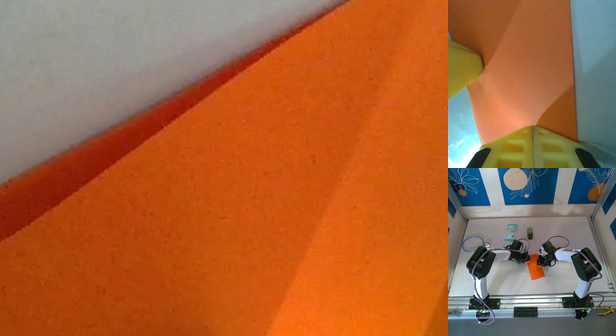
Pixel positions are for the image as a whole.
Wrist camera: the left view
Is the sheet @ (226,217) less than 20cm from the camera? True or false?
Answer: true
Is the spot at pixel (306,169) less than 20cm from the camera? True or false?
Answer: true
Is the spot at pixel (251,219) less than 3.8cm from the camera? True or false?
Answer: false
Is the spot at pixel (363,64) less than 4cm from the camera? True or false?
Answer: false
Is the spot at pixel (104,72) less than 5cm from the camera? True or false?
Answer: false
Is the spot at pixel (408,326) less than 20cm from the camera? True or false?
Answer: true
